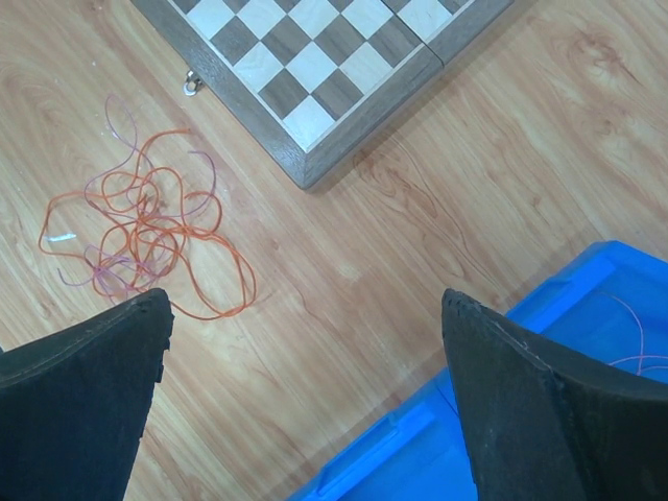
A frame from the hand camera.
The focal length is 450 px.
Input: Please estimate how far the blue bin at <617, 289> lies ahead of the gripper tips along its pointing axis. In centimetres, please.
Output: 9.7 centimetres.
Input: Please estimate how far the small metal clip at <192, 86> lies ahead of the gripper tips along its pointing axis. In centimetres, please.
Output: 27.6 centimetres.
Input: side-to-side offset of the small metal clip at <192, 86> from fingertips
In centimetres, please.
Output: Just about 10.6 centimetres left.
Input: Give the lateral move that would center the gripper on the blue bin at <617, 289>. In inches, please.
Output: It comes to 8.5 inches right.
